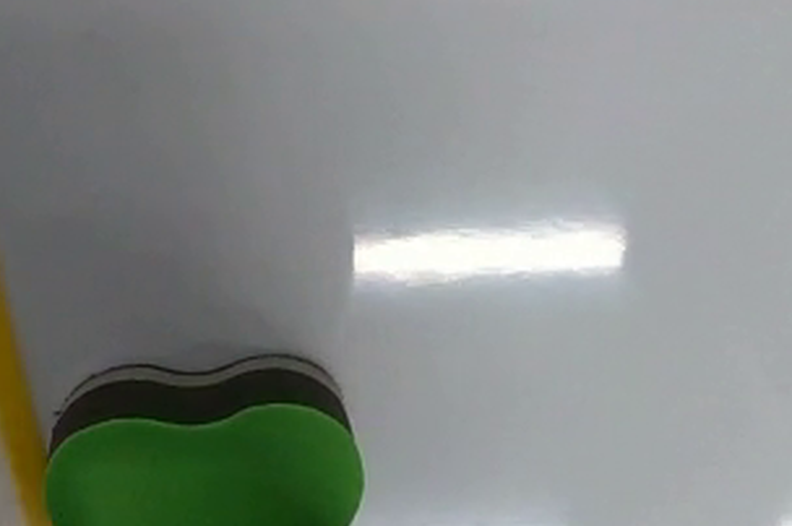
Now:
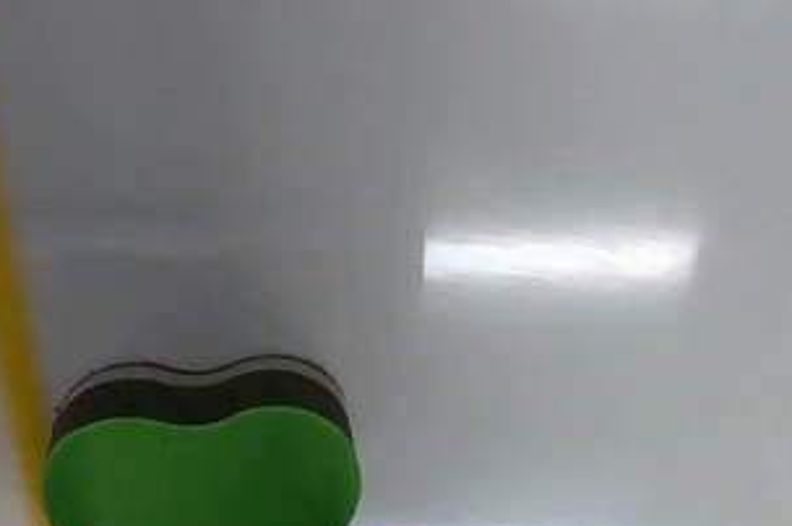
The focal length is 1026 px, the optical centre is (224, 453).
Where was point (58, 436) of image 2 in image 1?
moved
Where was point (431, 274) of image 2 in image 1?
moved
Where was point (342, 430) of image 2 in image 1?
moved
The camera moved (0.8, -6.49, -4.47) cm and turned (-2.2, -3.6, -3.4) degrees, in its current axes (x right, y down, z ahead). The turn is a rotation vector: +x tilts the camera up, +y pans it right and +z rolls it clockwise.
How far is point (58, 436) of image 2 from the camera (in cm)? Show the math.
Match in image 1: it moved, so can't triangulate
Estimated depth ≈ 13.3 cm
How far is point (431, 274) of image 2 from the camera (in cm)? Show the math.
Match in image 1: it moved, so can't triangulate
Estimated depth ≈ 13.9 cm
